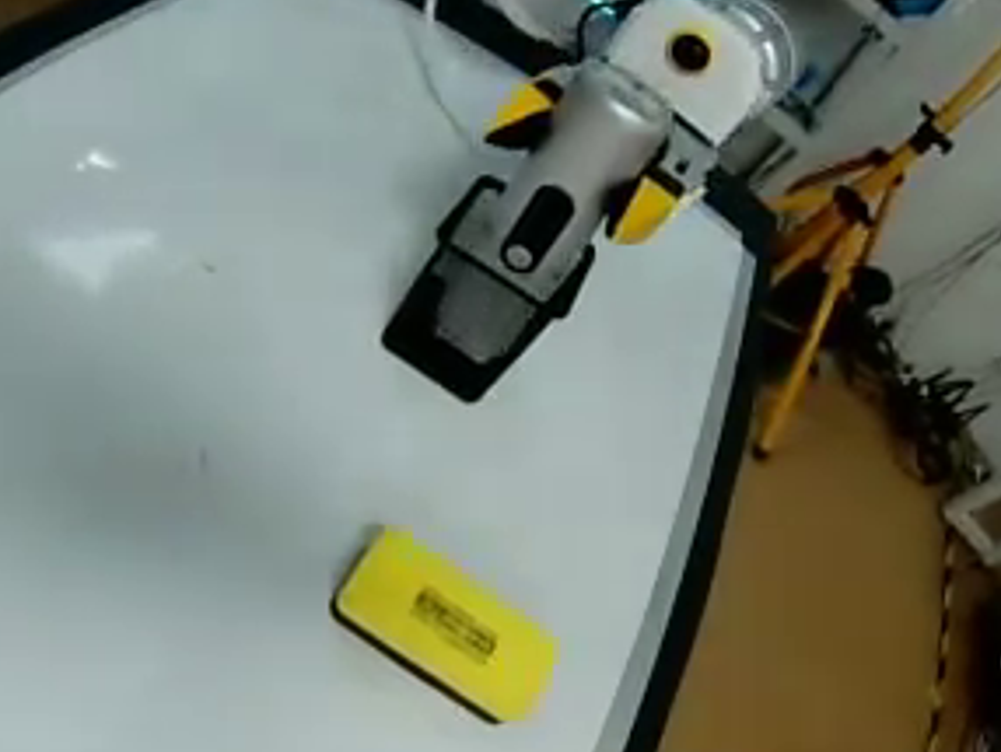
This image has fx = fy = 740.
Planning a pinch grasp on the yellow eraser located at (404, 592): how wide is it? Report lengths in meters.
My estimate is 0.052 meters.
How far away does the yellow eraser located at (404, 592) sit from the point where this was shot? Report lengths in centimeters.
34.7 centimeters, roughly.
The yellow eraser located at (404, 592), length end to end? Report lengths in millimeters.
Somewhere around 112 millimeters.
